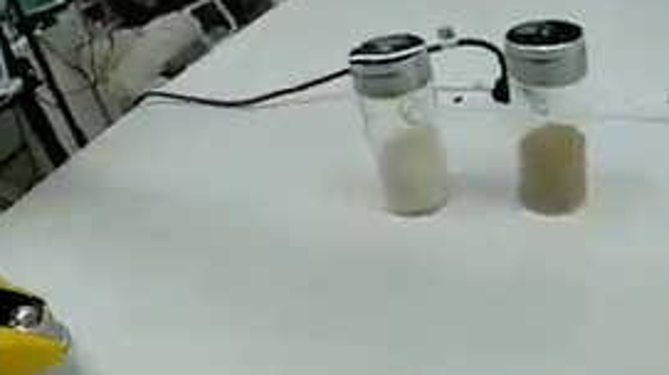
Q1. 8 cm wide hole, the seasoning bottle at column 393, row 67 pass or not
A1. Yes

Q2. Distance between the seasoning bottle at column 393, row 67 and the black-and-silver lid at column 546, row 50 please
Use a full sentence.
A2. The seasoning bottle at column 393, row 67 and the black-and-silver lid at column 546, row 50 sit about 3.8 in from each other.

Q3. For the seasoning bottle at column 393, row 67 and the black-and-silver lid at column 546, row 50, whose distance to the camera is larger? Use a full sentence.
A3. Of the seasoning bottle at column 393, row 67 and the black-and-silver lid at column 546, row 50, the more remote from the camera is the seasoning bottle.

